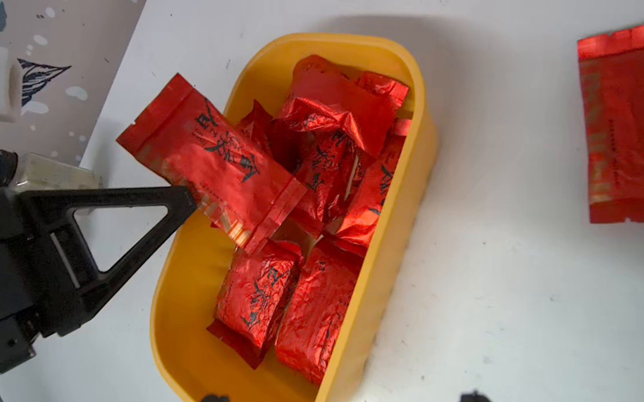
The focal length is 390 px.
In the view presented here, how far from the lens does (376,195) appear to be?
25.5 cm

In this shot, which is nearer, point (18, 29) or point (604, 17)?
point (604, 17)

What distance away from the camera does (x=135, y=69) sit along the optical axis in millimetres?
540

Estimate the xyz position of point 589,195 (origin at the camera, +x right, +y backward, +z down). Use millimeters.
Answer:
(147, -207, -3)

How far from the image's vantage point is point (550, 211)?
0.223 metres

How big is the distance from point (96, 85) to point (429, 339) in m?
0.593

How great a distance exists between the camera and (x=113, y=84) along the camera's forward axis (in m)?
0.614

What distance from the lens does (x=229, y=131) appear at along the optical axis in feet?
0.752

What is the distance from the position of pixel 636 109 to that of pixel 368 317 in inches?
7.14

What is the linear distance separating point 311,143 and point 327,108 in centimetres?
4.6

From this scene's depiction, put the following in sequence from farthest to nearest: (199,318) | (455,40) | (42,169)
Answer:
(42,169), (199,318), (455,40)

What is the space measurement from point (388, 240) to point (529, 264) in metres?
0.082

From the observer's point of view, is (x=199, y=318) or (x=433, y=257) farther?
(x=199, y=318)

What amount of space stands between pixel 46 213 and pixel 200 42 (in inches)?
13.54

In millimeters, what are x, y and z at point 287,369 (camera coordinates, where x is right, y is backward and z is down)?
(-24, -295, 117)

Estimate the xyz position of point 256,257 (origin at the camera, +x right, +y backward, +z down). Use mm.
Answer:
(-48, -297, 39)

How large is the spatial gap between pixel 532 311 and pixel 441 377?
2.56 inches

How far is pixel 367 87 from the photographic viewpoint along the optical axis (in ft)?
0.886

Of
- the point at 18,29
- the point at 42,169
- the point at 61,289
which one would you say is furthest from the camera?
the point at 18,29

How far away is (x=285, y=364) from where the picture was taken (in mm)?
283

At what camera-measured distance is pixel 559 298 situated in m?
0.210

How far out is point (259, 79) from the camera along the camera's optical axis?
312 mm

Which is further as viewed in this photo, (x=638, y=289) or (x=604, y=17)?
(x=604, y=17)
